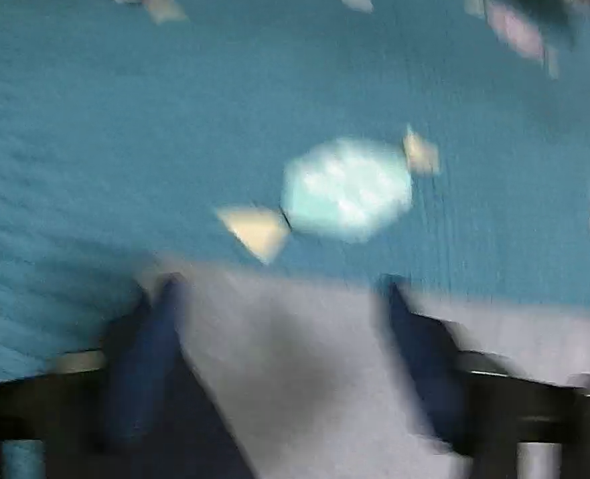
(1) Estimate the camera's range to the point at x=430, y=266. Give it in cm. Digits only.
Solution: 27.3
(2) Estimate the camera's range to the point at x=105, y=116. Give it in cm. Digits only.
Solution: 27.2
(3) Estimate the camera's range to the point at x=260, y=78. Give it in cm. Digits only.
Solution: 31.9
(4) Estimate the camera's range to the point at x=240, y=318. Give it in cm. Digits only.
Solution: 23.0
